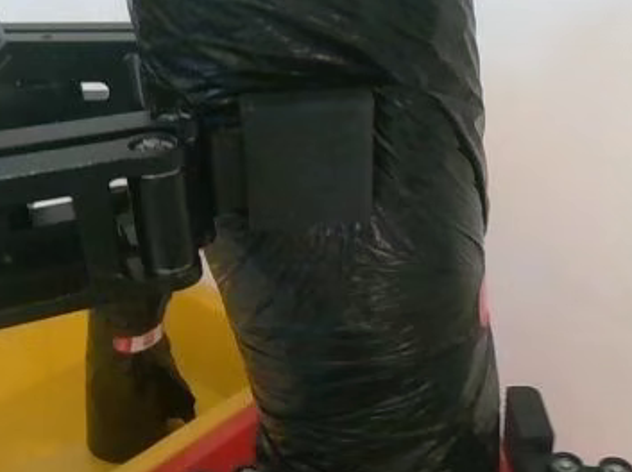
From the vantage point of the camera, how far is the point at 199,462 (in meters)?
0.331

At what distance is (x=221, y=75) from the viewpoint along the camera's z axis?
0.335 feet

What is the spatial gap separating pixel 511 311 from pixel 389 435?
0.226 meters

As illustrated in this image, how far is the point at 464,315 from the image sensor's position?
128 mm

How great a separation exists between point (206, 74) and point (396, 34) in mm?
28

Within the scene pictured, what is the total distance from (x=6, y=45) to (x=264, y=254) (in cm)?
5.3

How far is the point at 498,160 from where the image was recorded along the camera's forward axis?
324 millimetres

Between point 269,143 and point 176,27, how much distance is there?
2.0 centimetres

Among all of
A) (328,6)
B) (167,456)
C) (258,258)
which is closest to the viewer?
(328,6)

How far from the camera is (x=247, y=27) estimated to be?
9.8 cm

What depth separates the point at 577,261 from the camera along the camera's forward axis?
0.314 meters

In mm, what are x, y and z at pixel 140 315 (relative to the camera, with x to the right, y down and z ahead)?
(-88, 41, 364)

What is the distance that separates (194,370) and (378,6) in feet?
1.301

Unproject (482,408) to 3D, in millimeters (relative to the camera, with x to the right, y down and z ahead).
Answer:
(34, 35, 139)

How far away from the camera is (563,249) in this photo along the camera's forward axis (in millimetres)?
317

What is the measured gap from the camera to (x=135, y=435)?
401mm

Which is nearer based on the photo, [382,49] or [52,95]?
[382,49]

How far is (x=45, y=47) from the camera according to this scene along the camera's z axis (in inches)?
4.99

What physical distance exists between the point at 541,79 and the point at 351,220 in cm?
22.0

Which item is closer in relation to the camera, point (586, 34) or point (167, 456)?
point (586, 34)

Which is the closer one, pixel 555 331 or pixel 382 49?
pixel 382 49

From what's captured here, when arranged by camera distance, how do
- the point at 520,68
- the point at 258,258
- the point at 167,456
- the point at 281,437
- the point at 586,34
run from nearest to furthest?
the point at 258,258 → the point at 281,437 → the point at 586,34 → the point at 520,68 → the point at 167,456

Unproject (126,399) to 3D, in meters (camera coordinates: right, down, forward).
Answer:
(-0.103, 0.089, 0.388)
